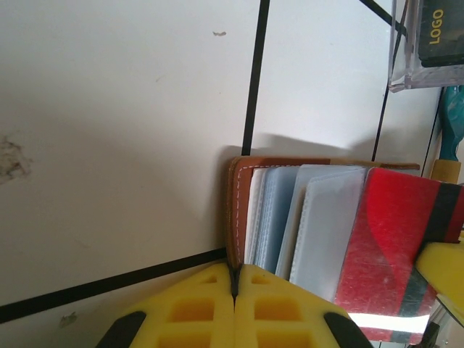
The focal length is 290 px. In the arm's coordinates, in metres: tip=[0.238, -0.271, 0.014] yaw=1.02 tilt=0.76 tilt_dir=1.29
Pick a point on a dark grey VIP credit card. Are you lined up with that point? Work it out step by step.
Dark grey VIP credit card: at (442, 21)
Going straight down, the gripper lands at: (222, 271)
Error right in the image ≈ 0.125 m
Error up in the image ≈ 0.093 m
Image right, in the arm's axes = (cos(yaw), sin(yaw)) = (cos(1.02), sin(1.02)) = (0.523, 0.852)
Image up, in the arm's axes = (-sin(yaw), cos(yaw)) = (-0.852, 0.523)
Move = error right × image right + error up × image up = 0.125 × (0.523, 0.852) + 0.093 × (-0.852, 0.523) = (-0.014, 0.155) m
New position = tip + move = (0.238, -0.271) + (-0.014, 0.155) = (0.224, -0.116) m
Distance to move = √((-0.014)² + 0.155²) = 0.156 m
Lined up (within 0.02 m)? 0.156 ≥ 0.02, so no
